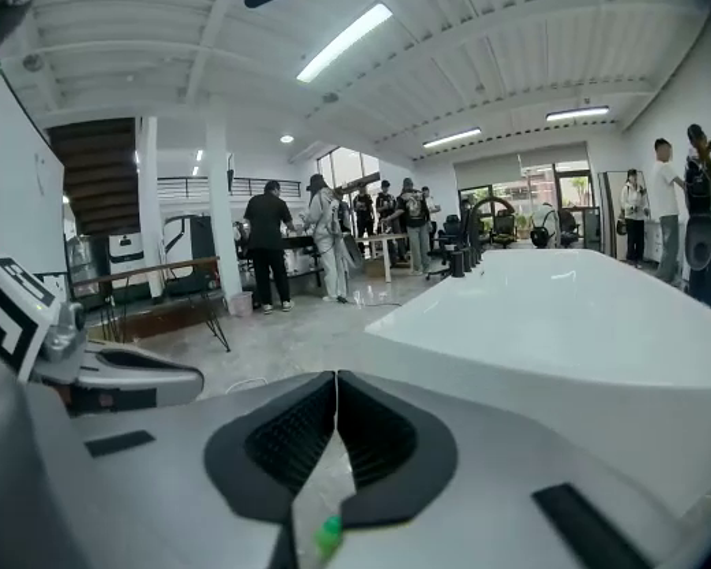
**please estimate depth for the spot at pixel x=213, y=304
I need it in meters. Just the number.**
2.17

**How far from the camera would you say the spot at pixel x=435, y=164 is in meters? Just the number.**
4.86

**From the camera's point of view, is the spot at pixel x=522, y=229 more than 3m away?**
yes

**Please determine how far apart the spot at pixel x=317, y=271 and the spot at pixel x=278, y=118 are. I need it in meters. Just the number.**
2.49

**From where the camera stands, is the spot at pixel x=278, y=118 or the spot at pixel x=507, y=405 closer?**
spot at pixel x=507, y=405

